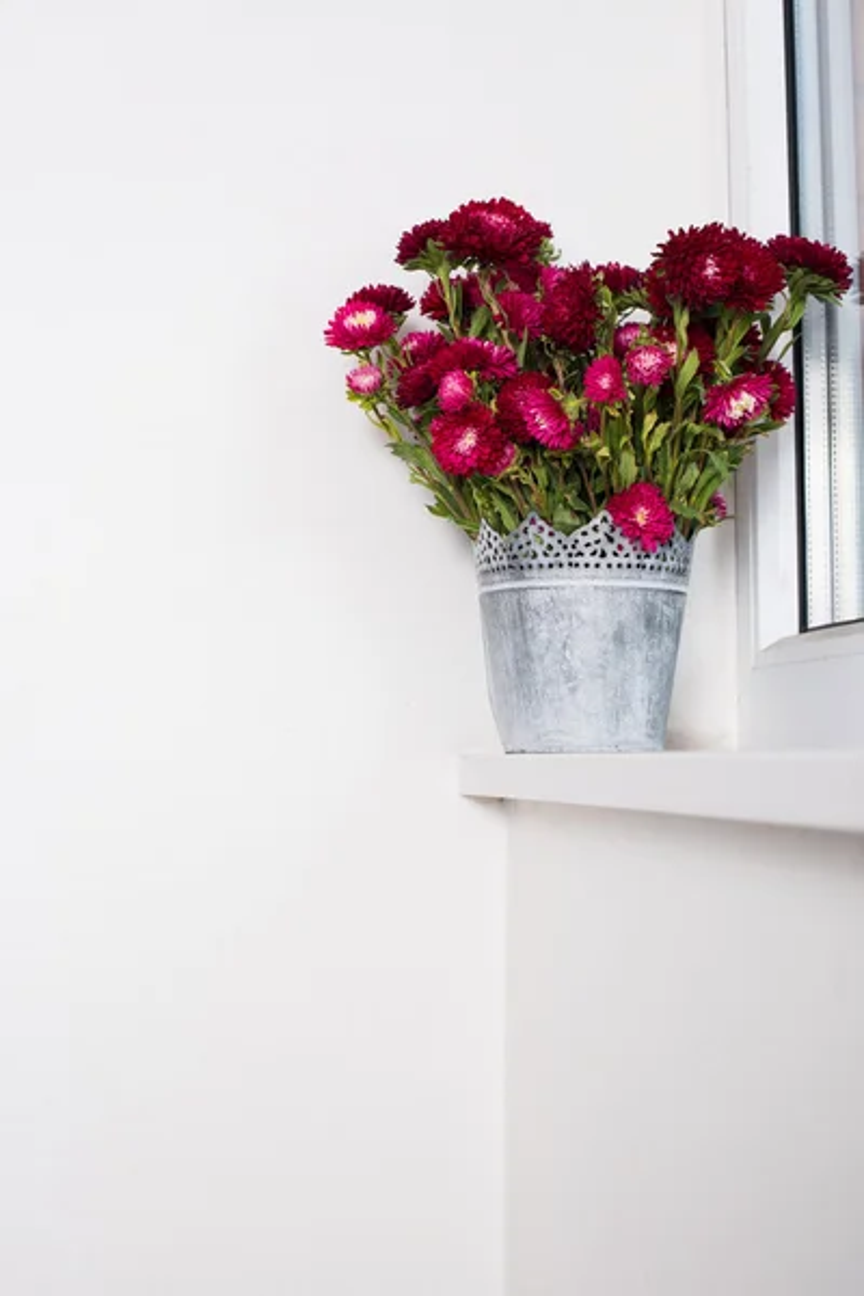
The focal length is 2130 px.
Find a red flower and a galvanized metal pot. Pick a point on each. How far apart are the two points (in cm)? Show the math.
Red flower: at (713, 271), depth ≈ 124.2 cm
Galvanized metal pot: at (579, 636), depth ≈ 130.4 cm
Offset in the image plane ≈ 22.5 cm
Depth offset = 130.4 − 124.2 = 6.2 cm
Total distance = √(offset in the image plane² + depth offset²) = √(22.5² + 6.2²) = 23.3 cm
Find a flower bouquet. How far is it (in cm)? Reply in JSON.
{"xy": [579, 437], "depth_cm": 128.7}
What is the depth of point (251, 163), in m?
1.435
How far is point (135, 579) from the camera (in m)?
1.395
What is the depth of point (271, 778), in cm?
141.2
